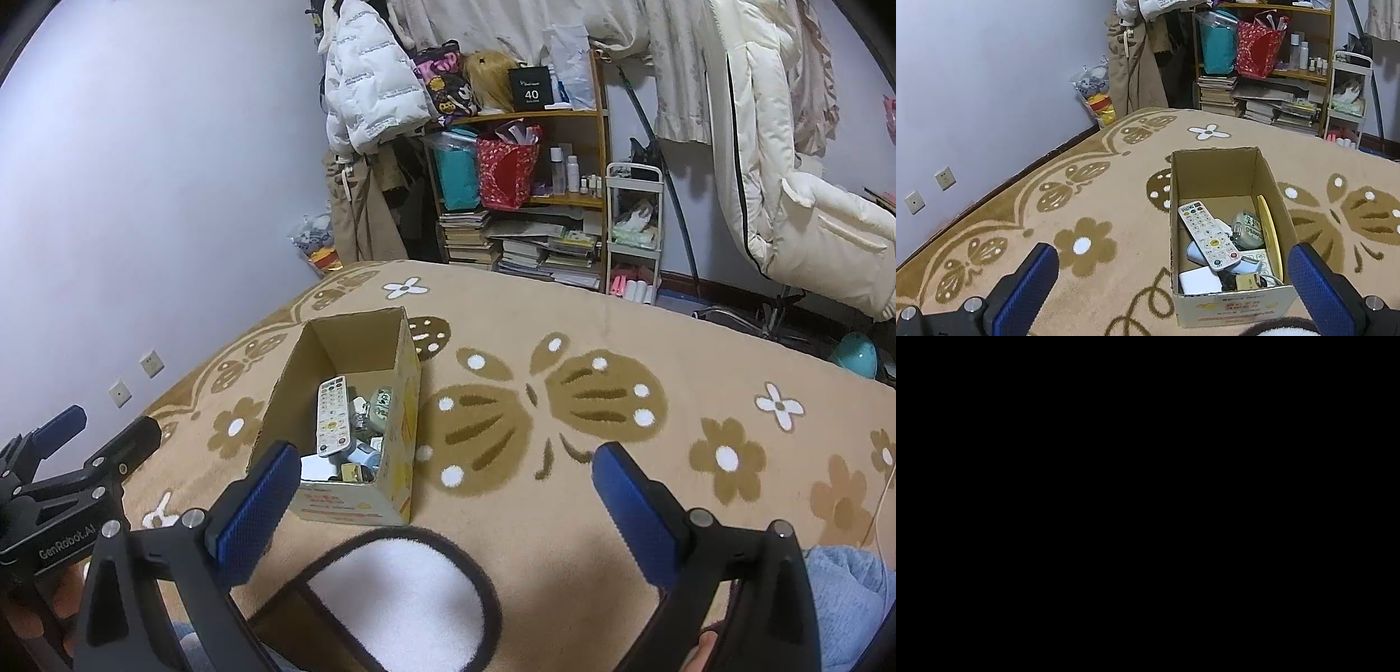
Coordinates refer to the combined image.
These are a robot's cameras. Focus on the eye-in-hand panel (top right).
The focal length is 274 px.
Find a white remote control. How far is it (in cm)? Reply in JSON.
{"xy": [1207, 236], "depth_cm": 36.5}
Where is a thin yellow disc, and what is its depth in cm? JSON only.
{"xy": [1268, 226], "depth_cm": 36.7}
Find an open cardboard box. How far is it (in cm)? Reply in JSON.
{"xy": [1217, 168], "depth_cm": 45.0}
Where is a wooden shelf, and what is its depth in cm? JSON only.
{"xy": [1300, 74], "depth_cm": 111.8}
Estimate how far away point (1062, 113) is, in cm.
138.8
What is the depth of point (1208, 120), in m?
0.762
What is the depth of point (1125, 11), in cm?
110.9
